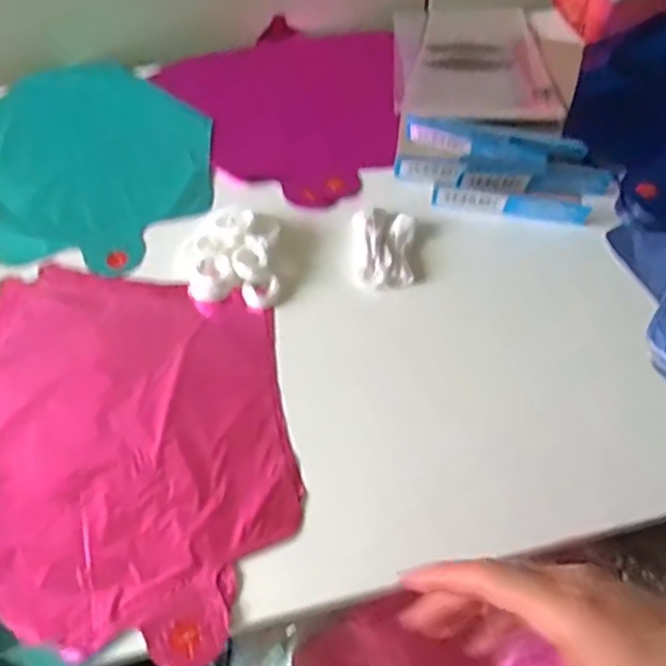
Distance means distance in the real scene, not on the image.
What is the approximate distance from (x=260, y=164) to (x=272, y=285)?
0.147m

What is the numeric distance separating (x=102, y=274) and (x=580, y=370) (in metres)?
0.558

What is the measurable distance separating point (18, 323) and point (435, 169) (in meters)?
0.324

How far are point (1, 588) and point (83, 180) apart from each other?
0.310 metres

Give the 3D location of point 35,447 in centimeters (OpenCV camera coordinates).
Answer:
(-18.2, 7.0, 41.7)

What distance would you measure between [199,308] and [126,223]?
101 millimetres

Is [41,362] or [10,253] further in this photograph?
[10,253]

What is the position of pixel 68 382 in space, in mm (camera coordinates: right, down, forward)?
(-171, 32, 439)

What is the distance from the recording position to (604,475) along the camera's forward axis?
0.828m

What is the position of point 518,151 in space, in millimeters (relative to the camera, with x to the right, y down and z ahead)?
(143, -141, 520)

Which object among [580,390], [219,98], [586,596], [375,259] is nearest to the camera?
[586,596]

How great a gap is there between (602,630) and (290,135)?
45.7 cm

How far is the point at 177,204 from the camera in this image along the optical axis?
529mm

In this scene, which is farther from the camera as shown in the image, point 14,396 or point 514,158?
point 514,158

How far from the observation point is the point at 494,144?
52.6 cm

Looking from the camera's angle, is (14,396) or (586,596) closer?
(586,596)

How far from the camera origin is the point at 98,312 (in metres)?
0.470

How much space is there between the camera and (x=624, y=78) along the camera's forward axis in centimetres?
62.8

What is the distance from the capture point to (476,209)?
0.514m

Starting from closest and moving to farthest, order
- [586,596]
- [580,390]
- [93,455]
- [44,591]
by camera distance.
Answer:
[586,596] < [44,591] < [93,455] < [580,390]

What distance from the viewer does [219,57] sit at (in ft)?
2.210

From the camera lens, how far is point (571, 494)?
85.5 centimetres

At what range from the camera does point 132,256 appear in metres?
0.500
